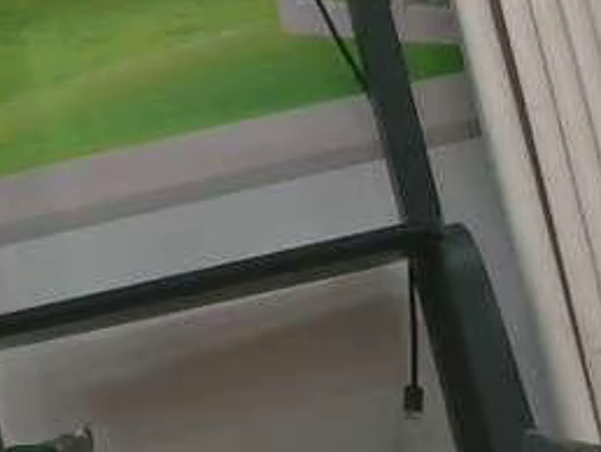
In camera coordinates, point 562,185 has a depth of 98 cm.
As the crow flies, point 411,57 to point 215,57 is 24 cm.
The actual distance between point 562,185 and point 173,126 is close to 45 cm.
